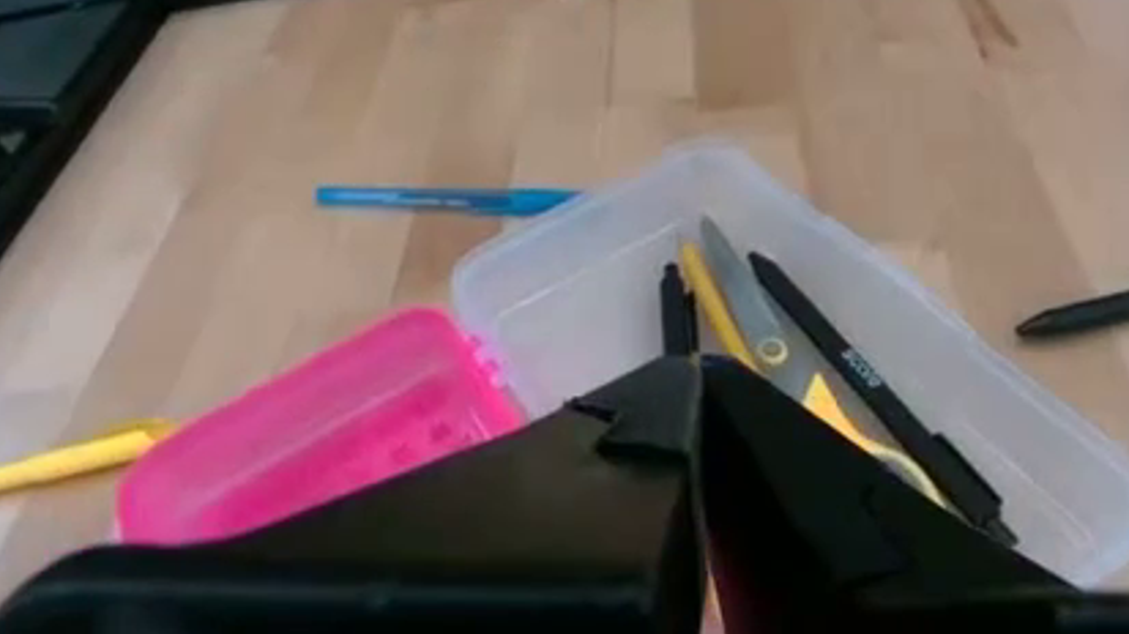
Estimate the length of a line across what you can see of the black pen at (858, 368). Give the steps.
Actual size ≈ 13.6 cm
Edges: (758, 255), (1011, 542)
Size in pixels = √((1011 − 758)² + (542 − 255)²) = 383 px
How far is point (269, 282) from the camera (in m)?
0.420
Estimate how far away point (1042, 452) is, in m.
0.264
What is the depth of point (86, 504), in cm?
34.9
